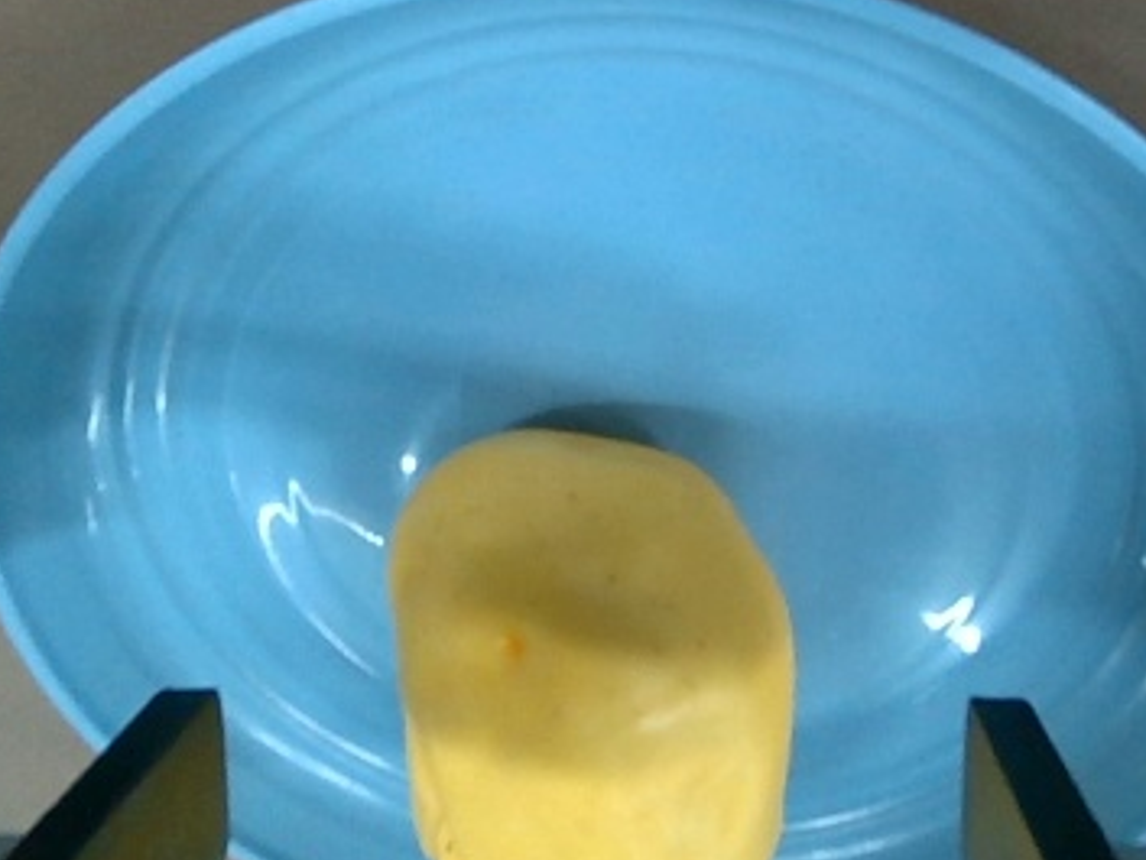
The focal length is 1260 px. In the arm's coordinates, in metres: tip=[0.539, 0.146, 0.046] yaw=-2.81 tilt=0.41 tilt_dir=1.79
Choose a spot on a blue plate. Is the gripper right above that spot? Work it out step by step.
Blue plate: at (758, 215)
Where the gripper would land: (607, 725)
Gap right in the picture: about 0.019 m
Gap up in the picture: about 0.055 m
Picture right, in the arm's axes = (cos(yaw), sin(yaw)) = (cos(-2.81), sin(-2.81)) = (-0.946, -0.326)
Picture up, in the arm's axes = (-sin(yaw), cos(yaw)) = (0.326, -0.946)
Move = gap right * picture right + gap up * picture up = 0.019 * (-0.946, -0.326) + 0.055 * (0.326, -0.946) = (0.000, -0.058) m
Target = tip + move = (0.539, 0.146) + (0.000, -0.058) = (0.539, 0.088) m
Distance to move = sqrt(0.000^2 + (-0.058)^2) = 0.058 m
Lined up (within 0.02 m)? 0.058 >= 0.02, so no
